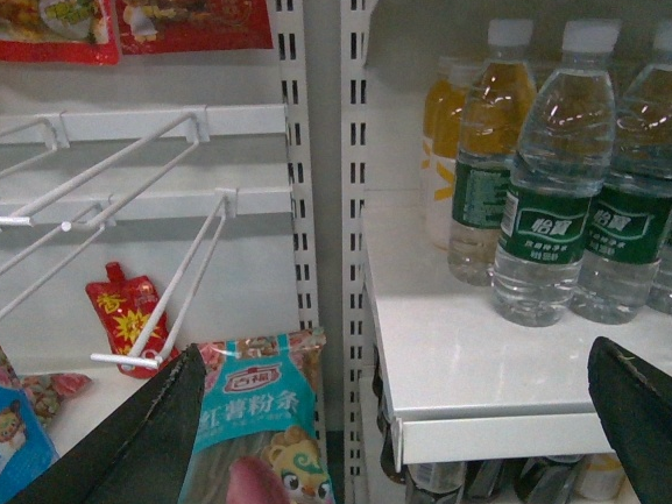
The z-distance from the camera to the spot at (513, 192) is 34.6 cm.
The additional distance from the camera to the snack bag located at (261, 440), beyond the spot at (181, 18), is 7.0 cm.
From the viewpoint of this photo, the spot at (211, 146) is 55.1 cm away.
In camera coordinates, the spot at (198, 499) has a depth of 47.1 cm.
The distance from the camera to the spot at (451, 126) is 44.2 cm.
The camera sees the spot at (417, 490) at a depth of 46.8 cm.
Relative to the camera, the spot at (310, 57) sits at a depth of 53.8 cm.
